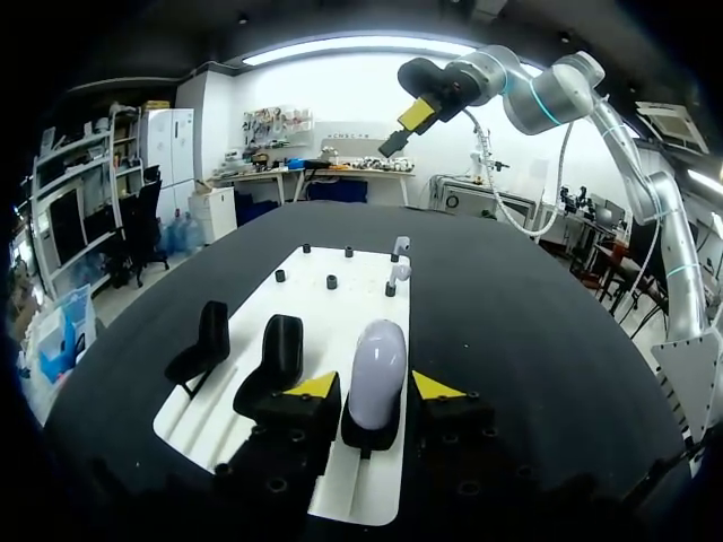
Estimate, in the real 3D scene, the distance from the surface at (x=499, y=117) to the surface at (x=459, y=123).
Answer: roughly 1.9 feet
Can you see whether the surface at (x=250, y=267) or the surface at (x=459, y=123) is farther from the camera?
Answer: the surface at (x=459, y=123)
What depth would a depth sensor at the camera report for the surface at (x=351, y=199)?
Answer: roughly 8.7 feet
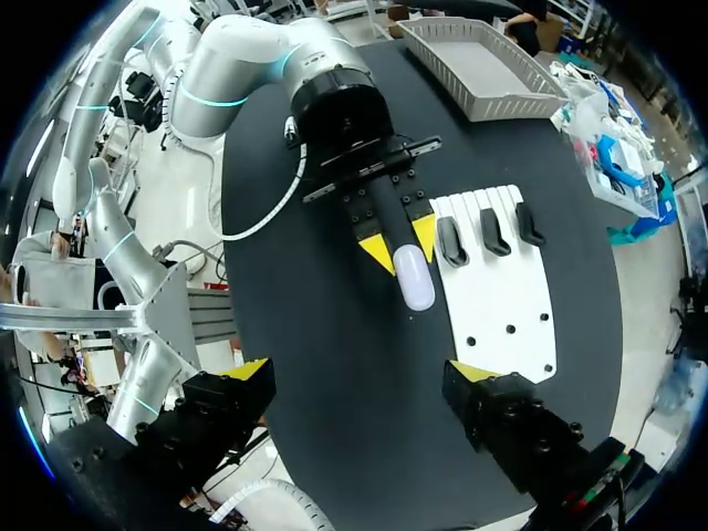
Estimate, in the real 3D scene, the distance from the surface at (x=267, y=280) to the surface at (x=406, y=165).
Answer: roughly 0.9 feet
What depth would a depth sensor at the camera report for the surface at (x=287, y=312)?
Answer: roughly 1.1 feet
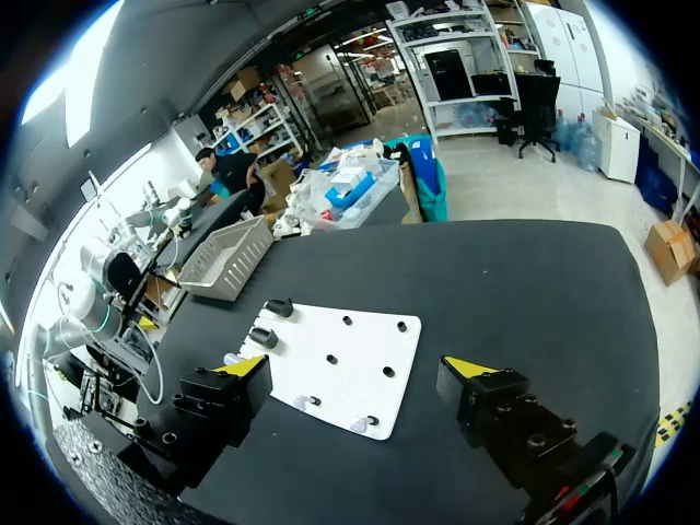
Estimate, in the real 3D scene, the distance from the surface at (x=276, y=331) to the surface at (x=213, y=225).
Answer: roughly 4.0 feet
What depth would a depth sensor at the camera report for the surface at (x=411, y=306)?
Answer: roughly 1.0 feet
